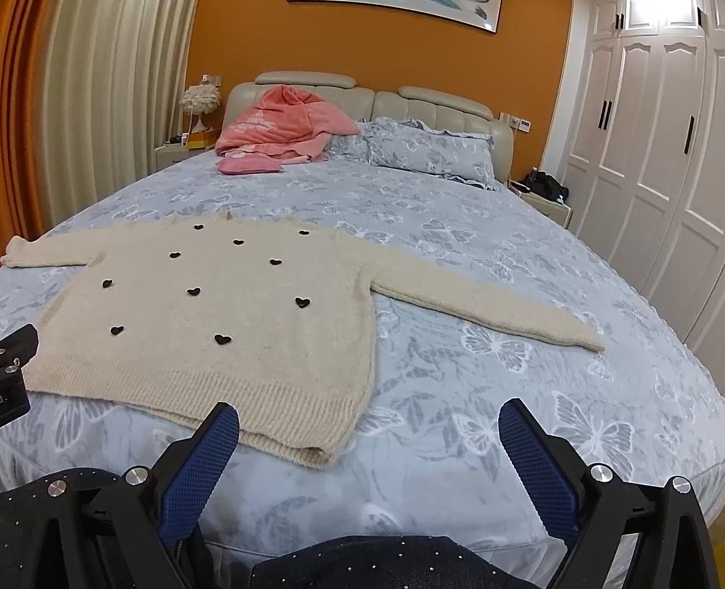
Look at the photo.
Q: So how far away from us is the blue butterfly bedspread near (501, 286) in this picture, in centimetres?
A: 59.5
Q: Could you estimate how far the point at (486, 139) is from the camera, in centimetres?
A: 167.0
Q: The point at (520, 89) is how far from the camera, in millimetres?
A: 1821
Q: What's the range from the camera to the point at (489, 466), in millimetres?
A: 263
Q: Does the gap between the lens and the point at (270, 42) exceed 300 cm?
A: no
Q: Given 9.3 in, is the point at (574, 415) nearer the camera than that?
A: no
